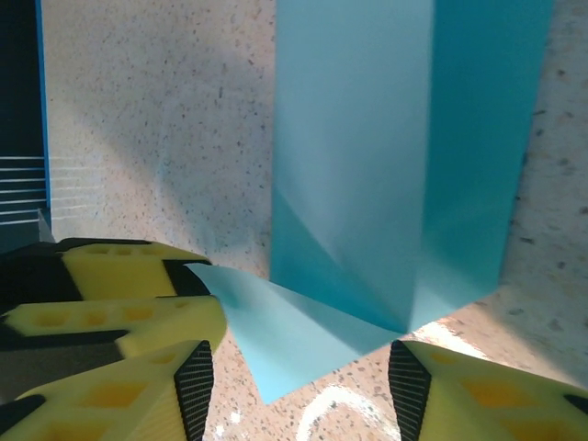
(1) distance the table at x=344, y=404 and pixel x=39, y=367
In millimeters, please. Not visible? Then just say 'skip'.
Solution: The distance is about 109 mm.
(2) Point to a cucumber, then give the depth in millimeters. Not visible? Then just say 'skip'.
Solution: skip
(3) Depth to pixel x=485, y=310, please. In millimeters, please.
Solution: About 103 mm from the camera.
